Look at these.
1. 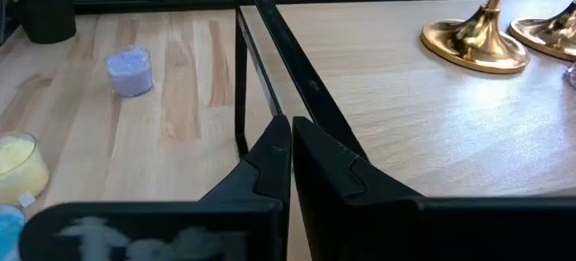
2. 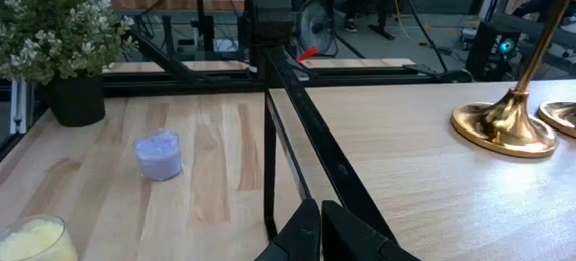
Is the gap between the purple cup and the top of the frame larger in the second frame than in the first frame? yes
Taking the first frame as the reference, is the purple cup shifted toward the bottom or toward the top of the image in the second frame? toward the bottom
